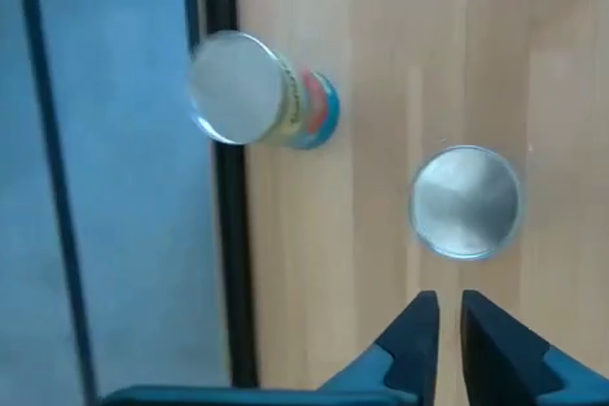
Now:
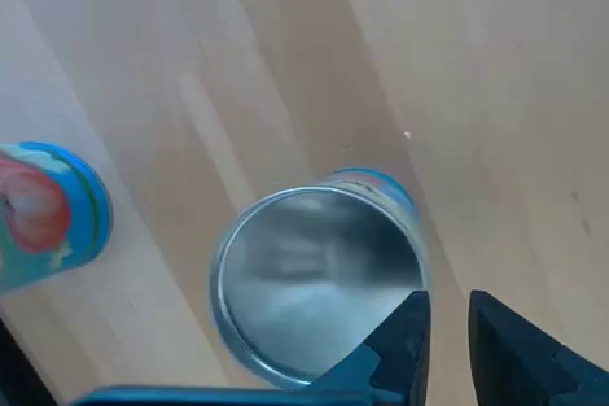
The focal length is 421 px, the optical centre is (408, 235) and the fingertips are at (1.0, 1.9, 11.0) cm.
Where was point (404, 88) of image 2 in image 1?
[541, 118]
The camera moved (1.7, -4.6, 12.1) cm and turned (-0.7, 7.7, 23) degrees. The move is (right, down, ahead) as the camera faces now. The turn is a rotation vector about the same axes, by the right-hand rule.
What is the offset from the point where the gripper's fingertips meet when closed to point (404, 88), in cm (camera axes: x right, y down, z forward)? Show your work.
In image 1: (541, 118)
Lens distortion: small
Corrected for the turn = (541, 118) rotated by (0.7, -7.7, -23) degrees = (427, 85)
Shift in x = 427 - 404 = 23 px
Pixels from centre = 427 - 408 = 19 px
Depth = (focal length × move right - pixels from centre × move ahead) / shift = (421 × 1.7 - 19 × 12.1) / 23 = (715.7 - 229.9) / 23 = 485.8 / 23 = 21.1 cm
Right of the camera = (x - centre x) × depth / focal length = (404 - 408) × 21.1 / 421 = -0.2 cm
Down from the camera = (y - centre y) × depth / focal length = (88 - 235) × 21.1 / 421 = -7.4 cm
Offset = (right, down, depth) - fingertips = (-0.2, -7.4, 21.1) - (1.0, 1.9, 11.0) = (-1.2, -9.3, 10.1) cm
Between the fingers? no
